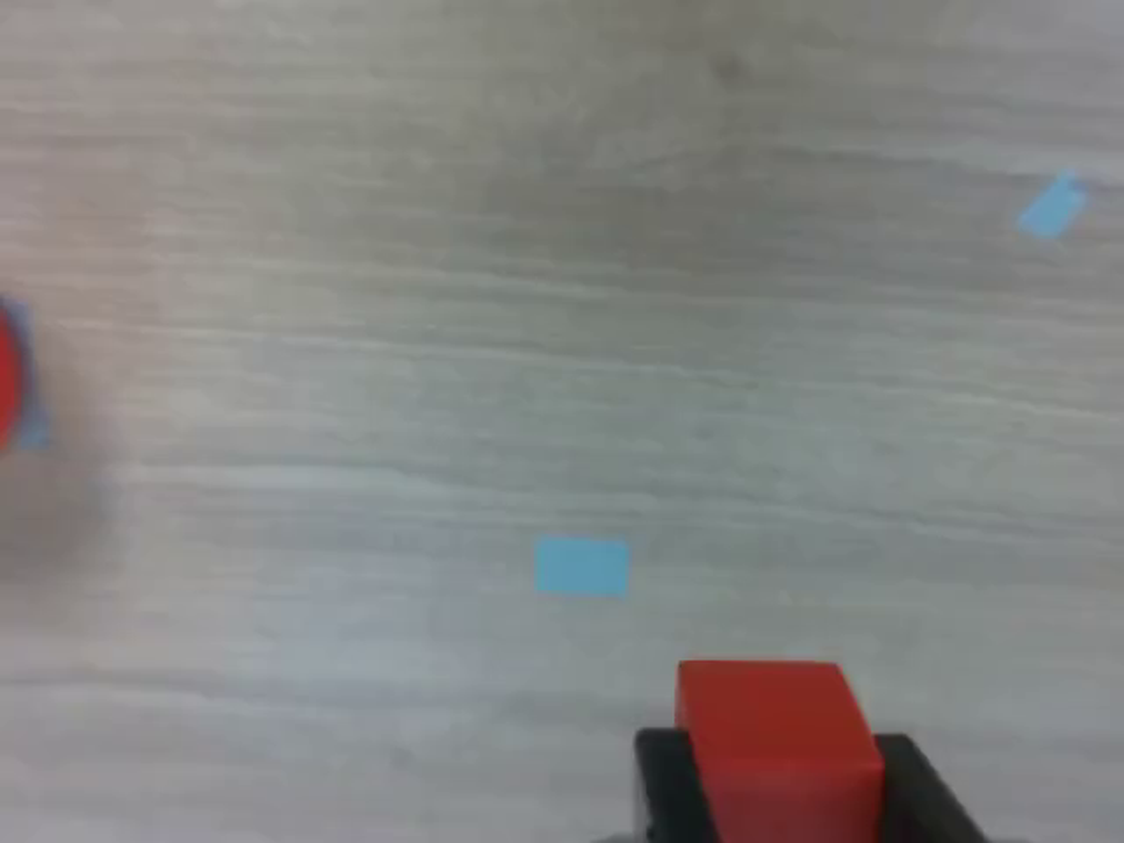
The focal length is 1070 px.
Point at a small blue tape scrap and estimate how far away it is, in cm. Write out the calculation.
Position in the image: (571, 566)
Edge pixels: (535, 564), (628, 568)
Apparent span = sqrt((628 - 535)**2 + (568 - 564)**2) = 93 px
Real span ~ 2.8 cm
Distance from the camera = focal length * real span / apparent span = 1070 * 2.8 / 93 = 32.2 cm
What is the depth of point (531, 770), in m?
0.352
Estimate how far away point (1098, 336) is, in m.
0.281
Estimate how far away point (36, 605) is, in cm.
33.1
